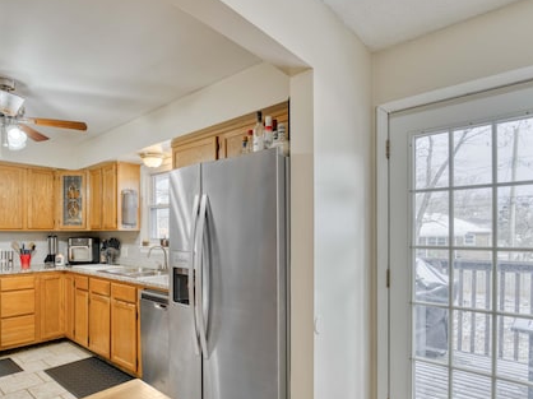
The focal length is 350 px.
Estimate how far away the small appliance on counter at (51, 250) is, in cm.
467.6
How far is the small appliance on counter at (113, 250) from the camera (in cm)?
459.0
